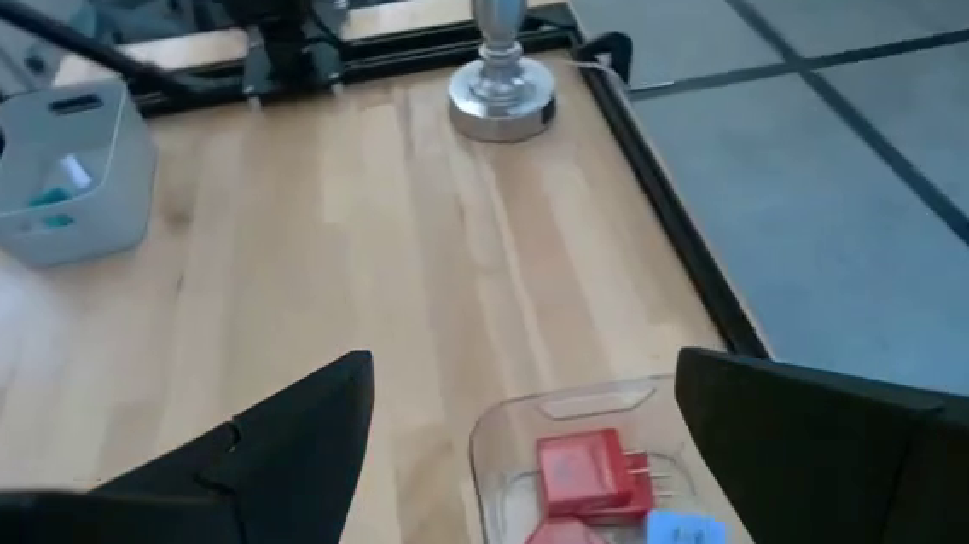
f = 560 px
With pixel columns counted from the left edge, is the centre column minus the lilac-blue block near (684, 536)'s column positive or negative? Negative
Pushing it away from the image centre, which direction does the lilac-blue block near (684, 536) go: left or right? Right
